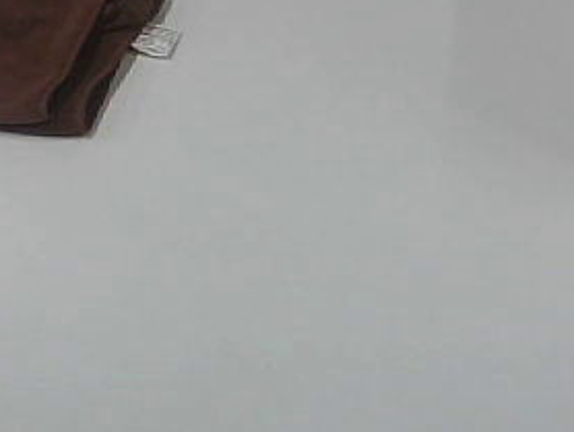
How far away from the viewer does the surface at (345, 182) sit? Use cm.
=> 49.4 cm
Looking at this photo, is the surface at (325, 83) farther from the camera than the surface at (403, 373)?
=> Yes
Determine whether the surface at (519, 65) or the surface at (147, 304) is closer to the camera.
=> The surface at (147, 304)
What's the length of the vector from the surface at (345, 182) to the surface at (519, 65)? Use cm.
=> 12.7 cm
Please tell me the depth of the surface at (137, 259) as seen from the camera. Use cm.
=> 45.6 cm
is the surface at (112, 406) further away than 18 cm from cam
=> Yes
